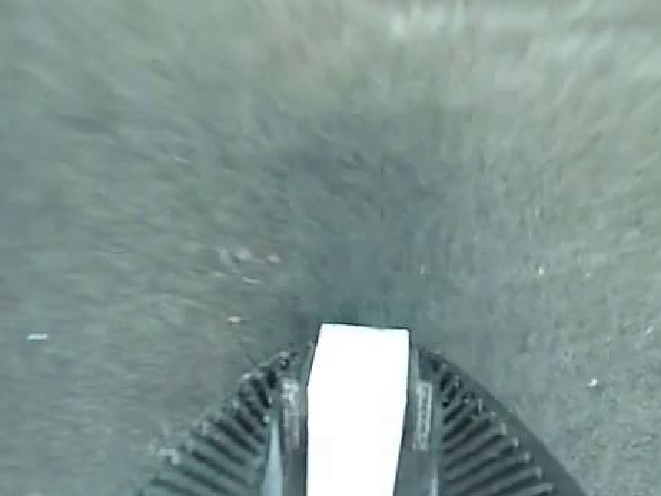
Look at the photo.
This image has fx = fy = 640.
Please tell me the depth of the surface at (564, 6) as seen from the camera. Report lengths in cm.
10.4 cm.

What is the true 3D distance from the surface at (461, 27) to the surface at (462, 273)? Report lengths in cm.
4.9 cm.

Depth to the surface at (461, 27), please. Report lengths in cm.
10.8 cm.

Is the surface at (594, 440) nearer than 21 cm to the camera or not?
Yes.

